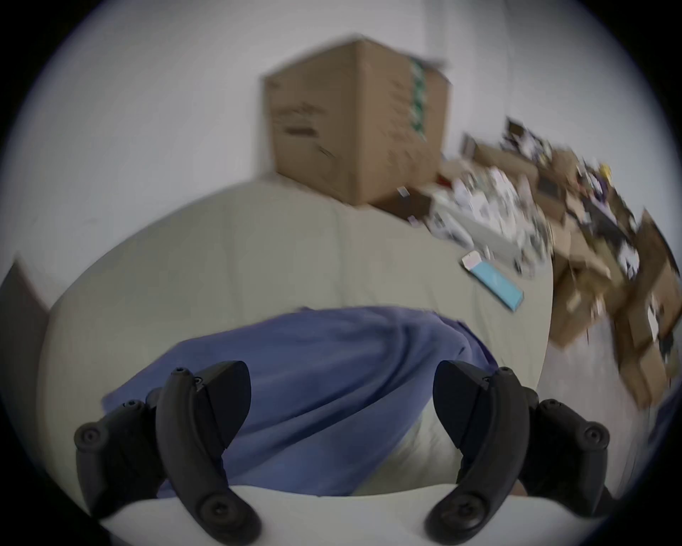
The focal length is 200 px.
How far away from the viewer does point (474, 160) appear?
103.9 centimetres

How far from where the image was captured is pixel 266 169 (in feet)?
2.918

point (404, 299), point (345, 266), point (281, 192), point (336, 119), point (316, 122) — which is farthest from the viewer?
point (281, 192)

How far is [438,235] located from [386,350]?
0.376 m

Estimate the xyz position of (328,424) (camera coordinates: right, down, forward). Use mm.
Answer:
(-15, 168, 185)

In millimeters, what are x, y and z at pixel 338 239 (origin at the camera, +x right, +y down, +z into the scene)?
(-6, -80, 463)

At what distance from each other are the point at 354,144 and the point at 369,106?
4.63 inches

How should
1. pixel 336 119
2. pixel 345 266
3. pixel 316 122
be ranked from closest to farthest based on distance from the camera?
1. pixel 345 266
2. pixel 336 119
3. pixel 316 122

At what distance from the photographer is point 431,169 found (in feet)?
2.444

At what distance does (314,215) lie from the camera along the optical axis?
0.543m

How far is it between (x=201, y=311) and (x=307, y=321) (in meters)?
0.203

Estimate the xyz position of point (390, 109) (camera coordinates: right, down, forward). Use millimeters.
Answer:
(140, -463, 436)

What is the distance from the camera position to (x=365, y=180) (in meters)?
0.549

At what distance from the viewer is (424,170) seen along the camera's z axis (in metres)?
0.713

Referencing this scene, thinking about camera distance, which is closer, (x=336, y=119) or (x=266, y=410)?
(x=266, y=410)

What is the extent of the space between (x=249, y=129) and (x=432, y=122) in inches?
30.91

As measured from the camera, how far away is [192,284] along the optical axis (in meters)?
0.347

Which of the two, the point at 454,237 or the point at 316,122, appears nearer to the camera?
the point at 454,237

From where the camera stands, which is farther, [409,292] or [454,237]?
[454,237]

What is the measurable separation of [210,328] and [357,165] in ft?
1.733

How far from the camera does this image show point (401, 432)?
0.177 meters

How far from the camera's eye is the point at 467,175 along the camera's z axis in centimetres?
76.6

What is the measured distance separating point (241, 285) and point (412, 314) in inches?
12.02
